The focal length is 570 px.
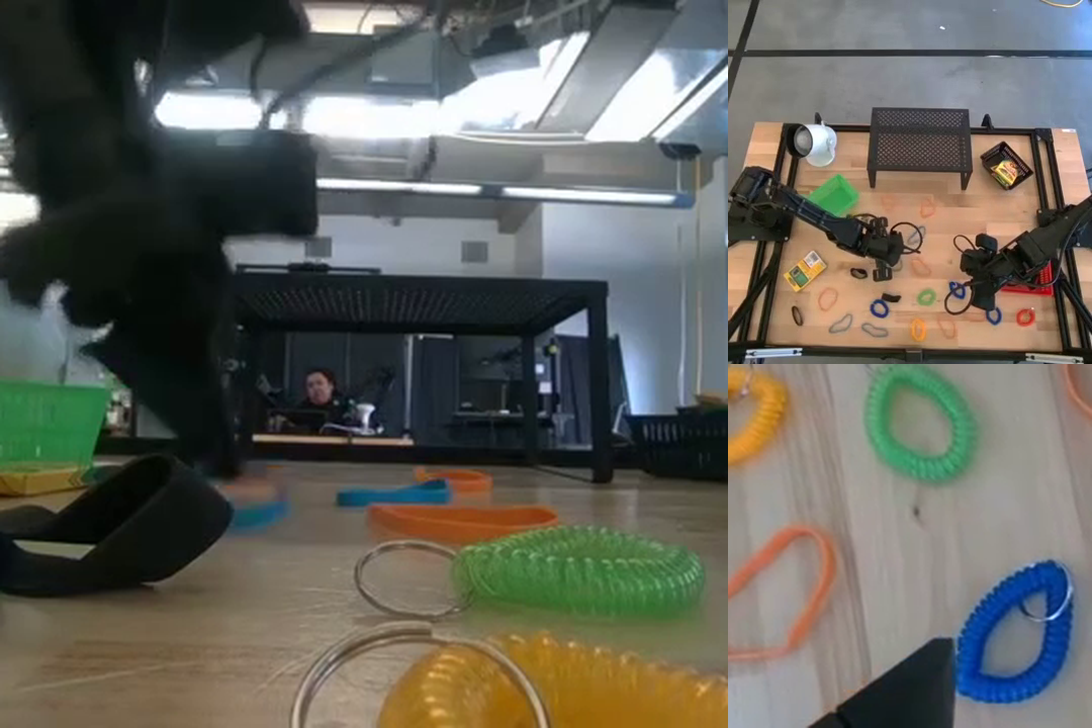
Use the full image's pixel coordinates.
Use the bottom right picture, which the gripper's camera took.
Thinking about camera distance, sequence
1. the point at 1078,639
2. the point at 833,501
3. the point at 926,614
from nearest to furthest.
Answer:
the point at 1078,639 < the point at 926,614 < the point at 833,501

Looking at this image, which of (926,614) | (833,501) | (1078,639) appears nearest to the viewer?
(1078,639)

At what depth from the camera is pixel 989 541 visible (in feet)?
0.747

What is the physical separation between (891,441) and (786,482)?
0.169 feet

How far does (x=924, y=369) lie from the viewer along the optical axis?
0.797 feet

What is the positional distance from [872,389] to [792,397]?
0.130ft

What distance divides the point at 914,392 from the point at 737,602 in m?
0.118

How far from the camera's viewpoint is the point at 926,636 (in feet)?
0.758

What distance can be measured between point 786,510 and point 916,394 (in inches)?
2.94

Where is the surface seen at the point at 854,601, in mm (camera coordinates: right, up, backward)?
(-22, -23, -243)

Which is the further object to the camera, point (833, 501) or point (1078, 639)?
point (833, 501)

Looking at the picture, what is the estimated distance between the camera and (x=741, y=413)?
0.271 m

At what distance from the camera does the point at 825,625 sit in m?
0.246

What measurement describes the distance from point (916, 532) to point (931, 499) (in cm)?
1.5

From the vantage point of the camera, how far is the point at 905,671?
0.090m

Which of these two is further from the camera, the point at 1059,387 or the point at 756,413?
the point at 756,413

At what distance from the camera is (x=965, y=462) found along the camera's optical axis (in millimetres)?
234

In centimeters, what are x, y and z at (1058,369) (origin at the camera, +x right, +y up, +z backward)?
(6.0, 7.2, -22.8)

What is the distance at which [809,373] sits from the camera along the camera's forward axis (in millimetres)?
265

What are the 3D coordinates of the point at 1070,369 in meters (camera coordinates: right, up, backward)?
(0.065, 0.072, -0.226)

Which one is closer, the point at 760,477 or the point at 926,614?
the point at 926,614

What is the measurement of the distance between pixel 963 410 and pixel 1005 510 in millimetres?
45

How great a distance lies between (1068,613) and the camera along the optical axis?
20.8 centimetres
